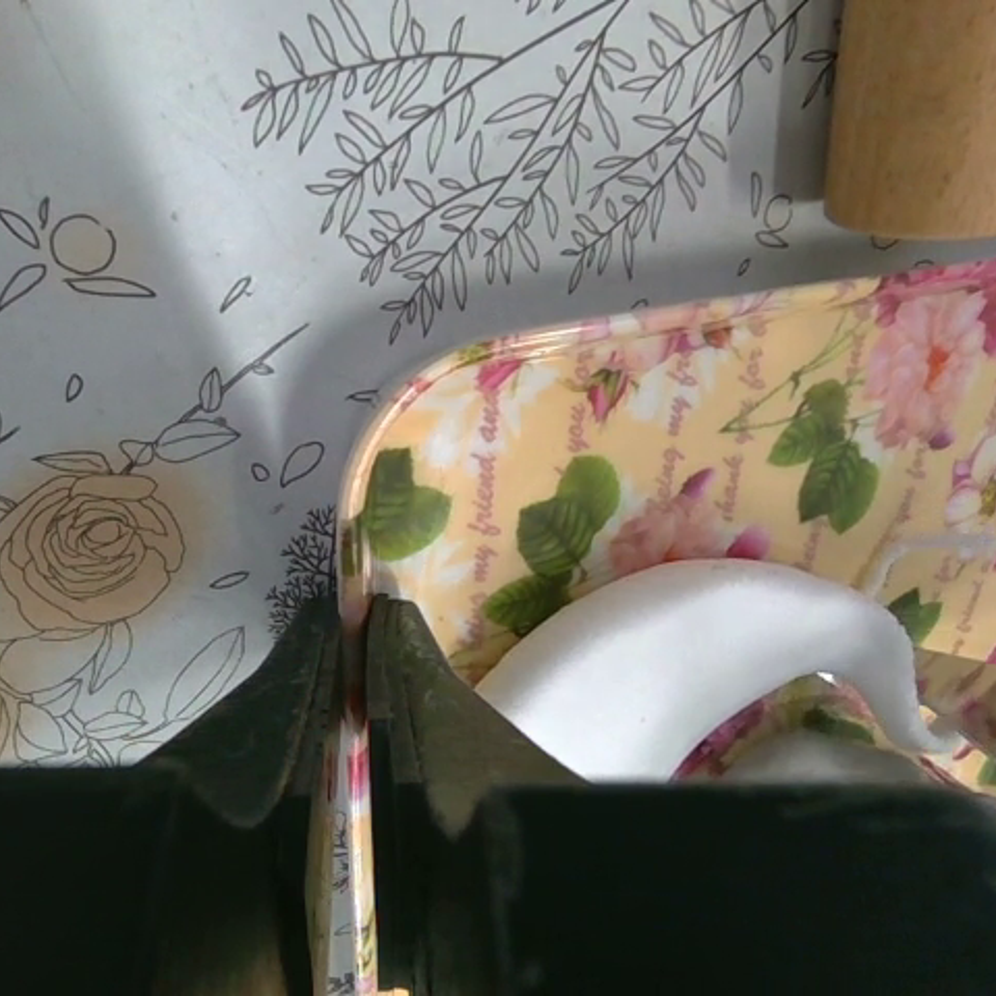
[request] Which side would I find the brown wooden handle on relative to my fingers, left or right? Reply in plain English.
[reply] right
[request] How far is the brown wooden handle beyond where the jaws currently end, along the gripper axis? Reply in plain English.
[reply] Around 38 millimeters forward.
